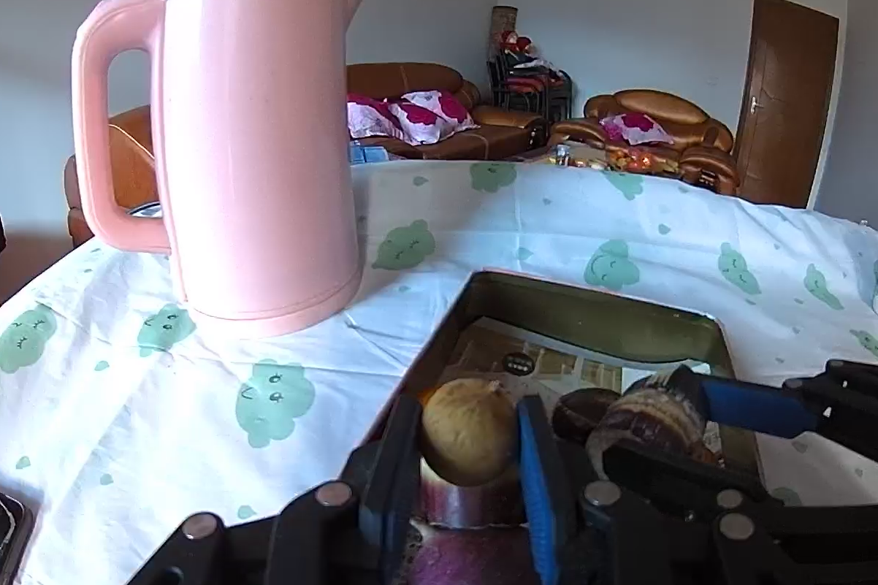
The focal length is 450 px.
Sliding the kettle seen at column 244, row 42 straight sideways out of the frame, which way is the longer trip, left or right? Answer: Right.
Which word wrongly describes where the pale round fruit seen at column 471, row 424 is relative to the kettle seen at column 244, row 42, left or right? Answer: Left.
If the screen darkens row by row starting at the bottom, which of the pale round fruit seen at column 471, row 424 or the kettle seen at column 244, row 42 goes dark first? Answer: The pale round fruit.
